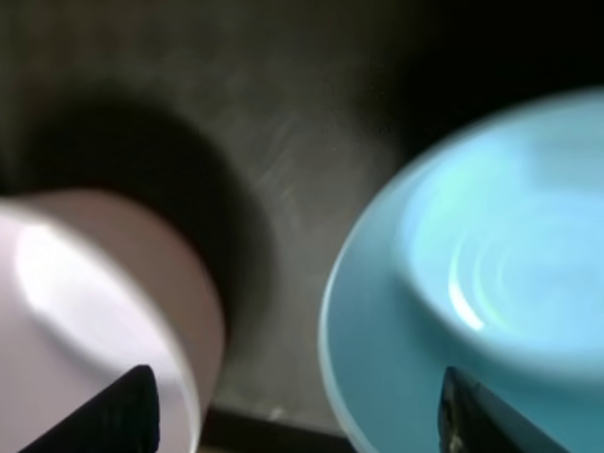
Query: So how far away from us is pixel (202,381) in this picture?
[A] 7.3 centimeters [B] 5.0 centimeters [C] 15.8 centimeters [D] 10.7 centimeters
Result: [C] 15.8 centimeters
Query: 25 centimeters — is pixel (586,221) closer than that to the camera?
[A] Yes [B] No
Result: [A] Yes
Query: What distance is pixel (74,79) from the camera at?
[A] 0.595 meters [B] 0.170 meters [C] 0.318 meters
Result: [B] 0.170 meters
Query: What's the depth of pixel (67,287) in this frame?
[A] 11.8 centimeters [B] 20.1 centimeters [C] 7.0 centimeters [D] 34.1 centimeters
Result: [B] 20.1 centimeters
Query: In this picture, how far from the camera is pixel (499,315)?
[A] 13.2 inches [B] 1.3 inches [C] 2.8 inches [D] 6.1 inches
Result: [D] 6.1 inches
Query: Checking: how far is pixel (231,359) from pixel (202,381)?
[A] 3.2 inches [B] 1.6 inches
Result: [B] 1.6 inches
